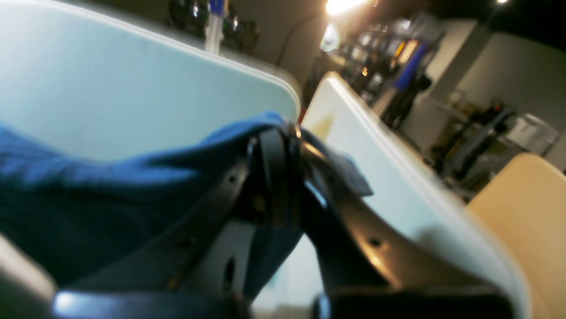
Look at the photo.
Distance from the spot at (477,47) to the spot at (532,47)? Give it in m. 0.67 m
The spot at (558,116) closer than the spot at (486,162)? no
Do you think the spot at (477,47) or the spot at (563,137) is closer to the camera? the spot at (563,137)
